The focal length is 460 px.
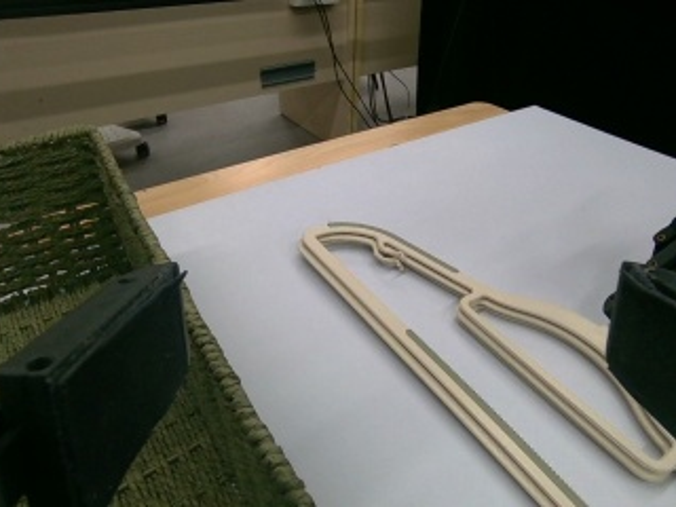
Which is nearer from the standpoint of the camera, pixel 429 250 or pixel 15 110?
pixel 429 250

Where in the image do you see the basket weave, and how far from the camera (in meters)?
(30, 241), 0.327 meters

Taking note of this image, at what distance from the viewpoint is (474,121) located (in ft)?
2.27

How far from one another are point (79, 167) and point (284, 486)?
28.2cm

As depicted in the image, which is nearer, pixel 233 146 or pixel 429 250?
pixel 429 250

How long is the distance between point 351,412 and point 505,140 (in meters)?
0.46

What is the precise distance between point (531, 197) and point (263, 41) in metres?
1.27

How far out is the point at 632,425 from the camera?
0.889 ft

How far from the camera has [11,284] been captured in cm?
33.3

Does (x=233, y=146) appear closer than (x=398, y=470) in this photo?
No

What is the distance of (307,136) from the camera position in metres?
2.08

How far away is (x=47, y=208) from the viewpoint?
32.1 cm

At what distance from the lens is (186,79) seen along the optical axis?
4.666 ft

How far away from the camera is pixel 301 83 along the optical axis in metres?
1.64

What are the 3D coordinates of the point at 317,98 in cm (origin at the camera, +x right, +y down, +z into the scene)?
(-8.3, -65.8, 194.4)

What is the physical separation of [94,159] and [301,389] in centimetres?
21.2

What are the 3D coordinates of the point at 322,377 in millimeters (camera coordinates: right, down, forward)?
(-10, 80, 298)

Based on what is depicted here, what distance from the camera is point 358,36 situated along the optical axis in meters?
1.65
